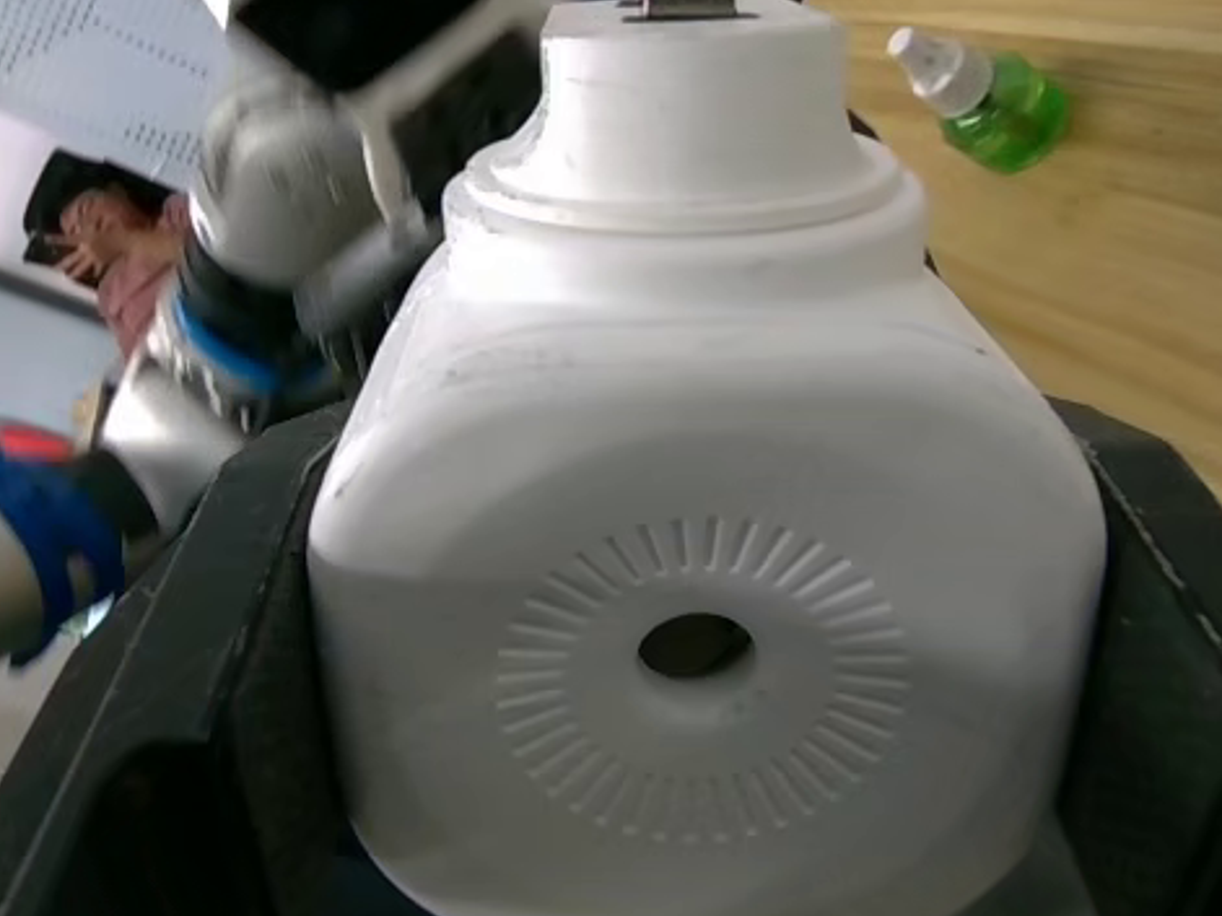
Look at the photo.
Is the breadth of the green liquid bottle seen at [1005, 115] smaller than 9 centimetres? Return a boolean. True
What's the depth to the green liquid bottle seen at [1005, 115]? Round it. About 40 centimetres.
